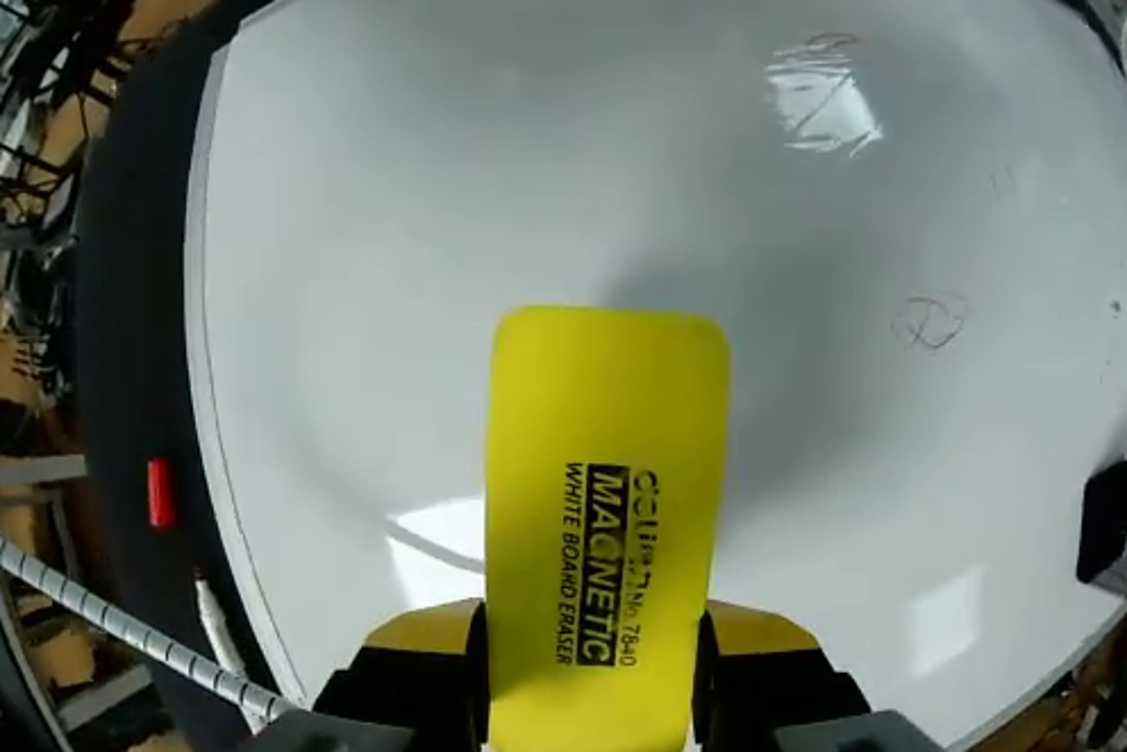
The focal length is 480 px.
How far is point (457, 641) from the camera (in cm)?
7.7
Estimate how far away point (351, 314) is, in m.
0.181
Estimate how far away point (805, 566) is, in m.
0.175
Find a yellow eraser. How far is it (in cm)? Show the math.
Position in the image: (607, 398)
Edge pixels: (487, 531), (711, 544)
Size in pixels = √((711 − 487)² + (544 − 531)²) = 224 px
Physical size ≈ 4.3 cm
Distance from the camera = focal length × physical size / size in pixels = 480 × 4.3 / 224 = 9.2 cm
